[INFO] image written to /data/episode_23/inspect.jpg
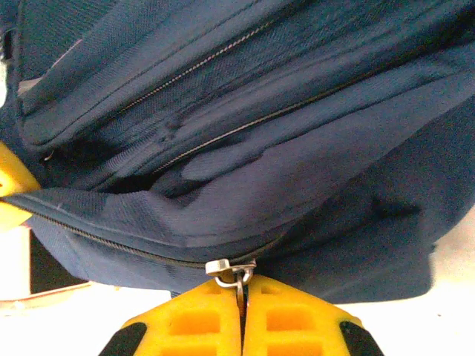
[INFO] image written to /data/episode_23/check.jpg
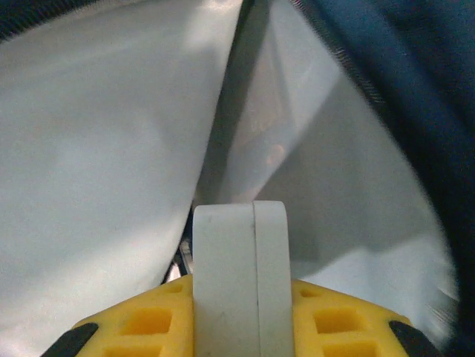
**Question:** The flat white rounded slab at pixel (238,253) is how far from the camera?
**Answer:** About 3.0 in from the camera.

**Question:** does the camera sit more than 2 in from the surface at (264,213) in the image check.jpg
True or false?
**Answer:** true

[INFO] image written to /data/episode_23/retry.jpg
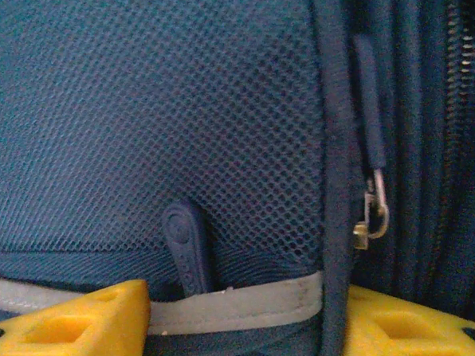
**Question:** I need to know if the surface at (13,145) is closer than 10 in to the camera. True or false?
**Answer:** true

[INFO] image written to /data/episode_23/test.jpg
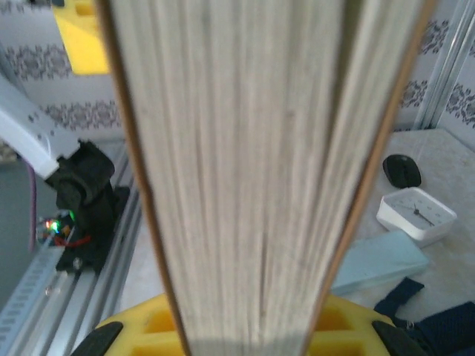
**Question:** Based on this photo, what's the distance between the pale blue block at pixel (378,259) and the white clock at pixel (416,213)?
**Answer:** 4.4 in or so.

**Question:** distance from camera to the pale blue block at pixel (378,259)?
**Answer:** It's 16.0 in away.

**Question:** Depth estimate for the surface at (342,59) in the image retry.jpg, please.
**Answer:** It's roughly 2.5 in from the lens.

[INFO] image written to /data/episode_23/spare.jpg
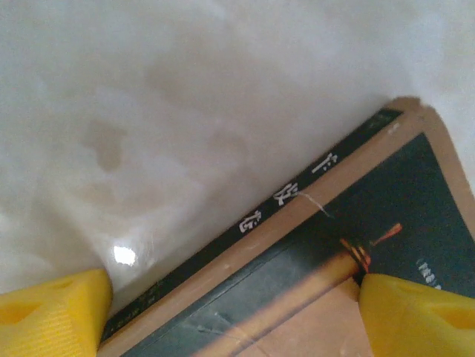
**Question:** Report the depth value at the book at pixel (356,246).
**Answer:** The book at pixel (356,246) sits about 3.4 in away.

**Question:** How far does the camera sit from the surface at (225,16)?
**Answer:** Approximately 2.9 in.

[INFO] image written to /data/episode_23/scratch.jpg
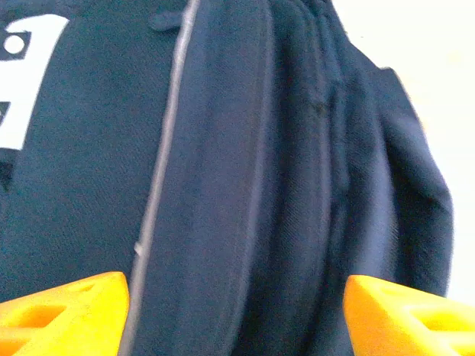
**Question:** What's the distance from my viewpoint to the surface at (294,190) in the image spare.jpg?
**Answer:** The camera is 3.4 in from the surface at (294,190) in the image spare.jpg.

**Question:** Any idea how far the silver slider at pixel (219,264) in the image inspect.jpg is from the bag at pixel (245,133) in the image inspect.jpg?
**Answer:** Just about 1.6 in.

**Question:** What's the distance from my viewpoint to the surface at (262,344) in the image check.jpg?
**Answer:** About 2.7 in from the camera.

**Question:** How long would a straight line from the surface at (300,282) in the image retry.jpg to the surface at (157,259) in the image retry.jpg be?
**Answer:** About 1.6 in, straight-line.

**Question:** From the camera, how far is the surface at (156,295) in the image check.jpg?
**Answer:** Depth: 3.0 in.

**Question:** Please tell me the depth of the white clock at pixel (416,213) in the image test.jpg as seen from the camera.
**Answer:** Around 17.9 in.

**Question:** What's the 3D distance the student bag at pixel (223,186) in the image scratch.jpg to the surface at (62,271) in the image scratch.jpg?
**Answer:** That's roughly 3.6 in.

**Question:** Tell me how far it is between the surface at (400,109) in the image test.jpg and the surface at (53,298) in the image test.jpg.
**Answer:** Just about 33.7 in.

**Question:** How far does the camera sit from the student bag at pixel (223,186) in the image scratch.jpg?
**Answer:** The depth is 5.3 in.

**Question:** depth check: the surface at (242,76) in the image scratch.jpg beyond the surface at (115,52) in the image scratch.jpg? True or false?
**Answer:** false

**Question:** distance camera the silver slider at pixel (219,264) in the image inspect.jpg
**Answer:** Somewhere near 3.2 in.

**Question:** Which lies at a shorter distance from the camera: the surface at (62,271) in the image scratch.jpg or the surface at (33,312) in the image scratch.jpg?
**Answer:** The surface at (33,312) in the image scratch.jpg is nearer.

